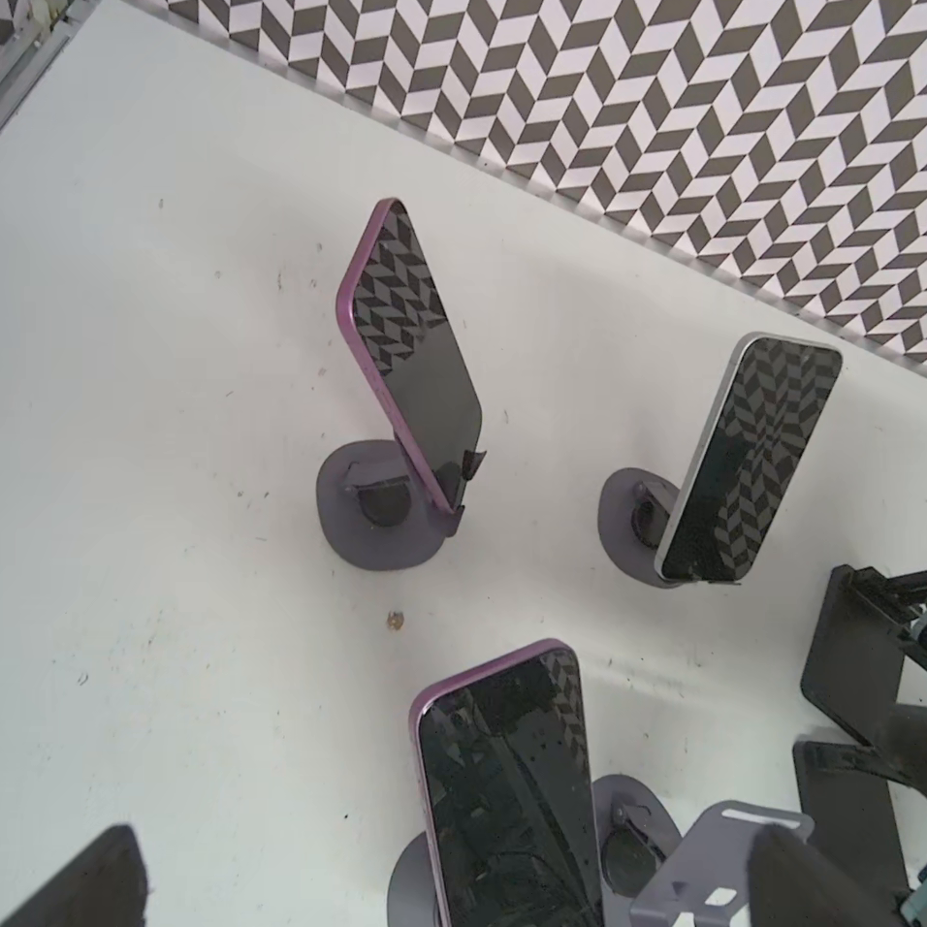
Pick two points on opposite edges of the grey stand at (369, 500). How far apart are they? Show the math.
Physical size ≈ 8.7 cm
Edge pixels: (329, 455), (422, 561)
Apparent size = √((422 − 329)² + (561 − 455)²) = 141 px
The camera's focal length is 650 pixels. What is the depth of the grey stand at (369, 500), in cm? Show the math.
Depth = focal length × physical size / apparent size = 650 × 8.7 / 141 = 40.1 cm
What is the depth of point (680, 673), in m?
0.436
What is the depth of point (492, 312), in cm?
50.7
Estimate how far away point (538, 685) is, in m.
0.261
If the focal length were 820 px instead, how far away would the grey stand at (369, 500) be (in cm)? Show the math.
Depth = focal length × physical size / apparent size = 820 × 8.7 / 141 = 50.6 cm
